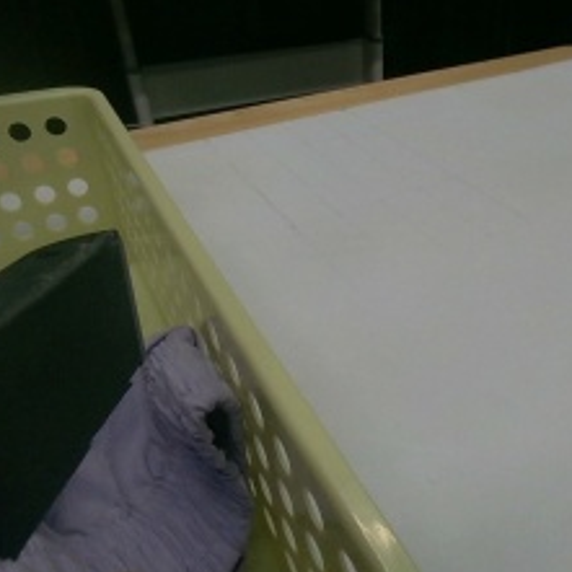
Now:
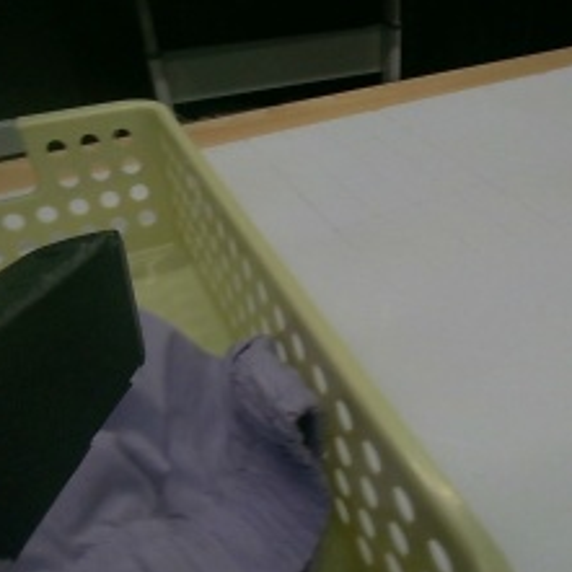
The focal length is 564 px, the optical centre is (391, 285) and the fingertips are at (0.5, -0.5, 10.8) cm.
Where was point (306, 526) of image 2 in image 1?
[225, 541]
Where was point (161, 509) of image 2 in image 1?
[53, 525]
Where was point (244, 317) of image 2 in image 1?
[175, 312]
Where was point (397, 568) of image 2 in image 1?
out of view
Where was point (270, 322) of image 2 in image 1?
[192, 314]
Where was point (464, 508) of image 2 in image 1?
[373, 512]
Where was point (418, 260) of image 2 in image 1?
[381, 258]
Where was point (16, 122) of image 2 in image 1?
out of view
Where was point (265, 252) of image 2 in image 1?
[192, 246]
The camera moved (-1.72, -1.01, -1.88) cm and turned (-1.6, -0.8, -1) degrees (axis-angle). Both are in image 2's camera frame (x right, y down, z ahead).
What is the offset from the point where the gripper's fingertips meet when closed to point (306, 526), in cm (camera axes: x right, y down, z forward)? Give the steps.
Same point in image 1: (225, 541)
Lens distortion: small
Corrected for the turn = (225, 541) rotated by (1.6, 0.8, 1) degrees = (231, 518)
Shift in x = 231 - 306 = -75 px
Pixels from centre = 231 - 391 = -160 px
Depth = (focal length * move right - pixels from centre * move ahead) / shift = (564 * (-1.72) - (-160) * (-1.88)) / (-75) = (-970.08 - 300.8) / (-75) = -1270.88 / (-75) = 16.9 cm
Right of the camera = (x - centre x) * depth / focal length = (306 - 391) * 16.9 / 564 = -2.5 cm
Down from the camera = (y - centre y) * depth / focal length = (526 - 285) * 16.9 / 564 = 7.2 cm
Offset = (right, down, depth) - fingertips = (-2.5, 7.2, 16.9) - (0.5, -0.5, 10.8) = (-3.0, 7.7, 6.1) cm
If I closed now, would that point be between the fingertips? no
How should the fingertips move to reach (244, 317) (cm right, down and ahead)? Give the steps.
Same point in image 1: (175, 312)
Lens distortion: small
Corrected for the turn = (175, 312) rotated by (1.6, 0.8, 1) degrees = (184, 292)
Shift in x = 184 - 244 = -60 px
Pixels from centre = 184 - 391 = -207 px
Depth = (focal length * move right - pixels from centre * move ahead) / shift = (564 * (-1.72) - (-207) * (-1.88)) / (-60) = (-970.08 - 389.16) / (-60) = -1359.24 / (-60) = 22.7 cm
Right of the camera = (x - centre x) * depth / focal length = (244 - 391) * 22.7 / 564 = -5.9 cm
Down from the camera = (y - centre y) * depth / focal length = (317 - 285) * 22.7 / 564 = 1.3 cm
Offset = (right, down, depth) - fingertips = (-5.9, 1.3, 22.7) - (0.5, -0.5, 10.8) = (-6.4, 1.8, 11.9) cm
If I closed now, would that point be between the fingertips? no
